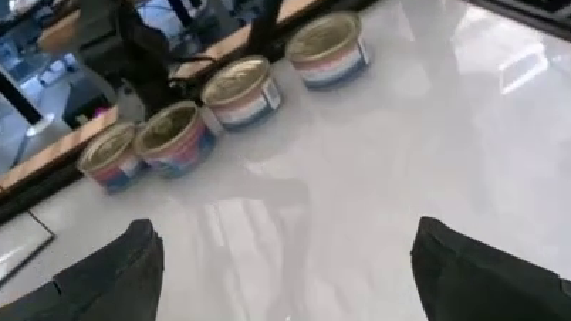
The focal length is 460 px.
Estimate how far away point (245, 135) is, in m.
0.502
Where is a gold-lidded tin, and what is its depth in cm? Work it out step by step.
Position in the image: (327, 54)
Endpoints: (293, 66), (361, 37)
Span in the image = sqrt((361 - 293)^2 + (66 - 37)^2) = 74 px
True span: about 7.4 cm
Distance = focal length * true span / span in the image = 460 * 7.4 / 74 = 46.0 cm
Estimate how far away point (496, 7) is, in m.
0.453
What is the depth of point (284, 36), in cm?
60.7
